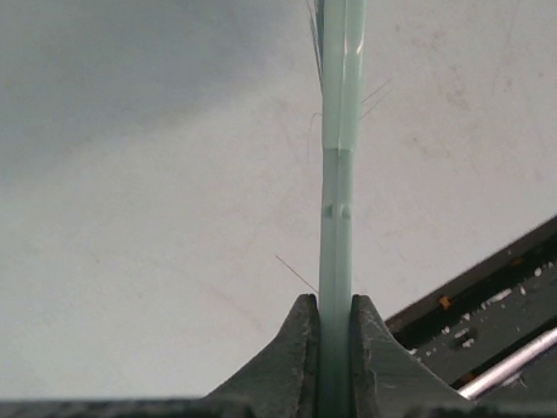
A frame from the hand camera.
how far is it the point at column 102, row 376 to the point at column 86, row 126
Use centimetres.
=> approx. 13.4 centimetres
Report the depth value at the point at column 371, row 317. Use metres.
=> approx. 0.115 metres
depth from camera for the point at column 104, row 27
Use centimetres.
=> approx. 27.8 centimetres
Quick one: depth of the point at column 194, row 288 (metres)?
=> approx. 0.301 metres
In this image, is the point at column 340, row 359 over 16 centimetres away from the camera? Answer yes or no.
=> no
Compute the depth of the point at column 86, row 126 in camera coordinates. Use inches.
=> approx. 11.1 inches
